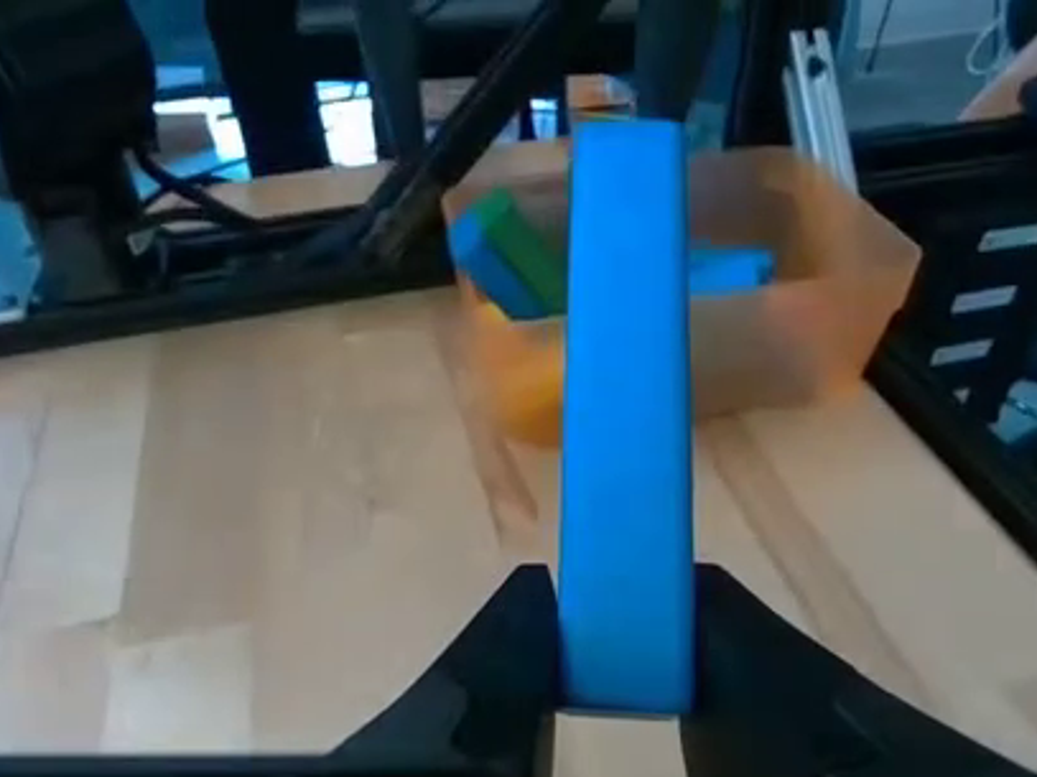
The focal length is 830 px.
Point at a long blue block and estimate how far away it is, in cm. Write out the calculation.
Pixel: (622, 406)
Edge pixels: (564, 417), (689, 417)
Apparent size = 689 − 564 = 125 px
Actual size ≈ 1.5 cm
Depth = focal length × actual size ÷ apparent size = 830 × 1.5 ÷ 125 = 10.0 cm
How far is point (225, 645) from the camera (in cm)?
28.5
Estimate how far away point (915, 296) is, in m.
0.530
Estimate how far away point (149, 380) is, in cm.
40.2
